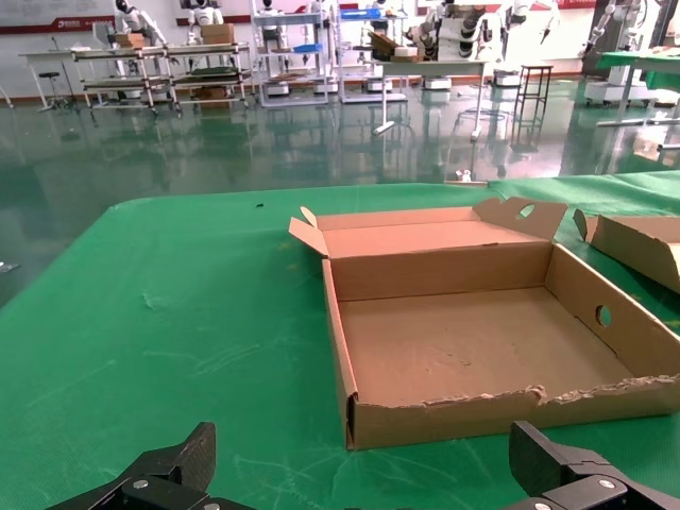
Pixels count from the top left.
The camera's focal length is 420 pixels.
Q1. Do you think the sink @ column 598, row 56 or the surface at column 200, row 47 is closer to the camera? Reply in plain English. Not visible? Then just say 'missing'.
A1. missing

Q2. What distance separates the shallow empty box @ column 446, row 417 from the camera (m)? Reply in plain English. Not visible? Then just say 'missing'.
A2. From where the picture was taken, the shallow empty box @ column 446, row 417 is about 0.28 m away.

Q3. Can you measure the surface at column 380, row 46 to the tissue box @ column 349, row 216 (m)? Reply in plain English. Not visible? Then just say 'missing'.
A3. missing

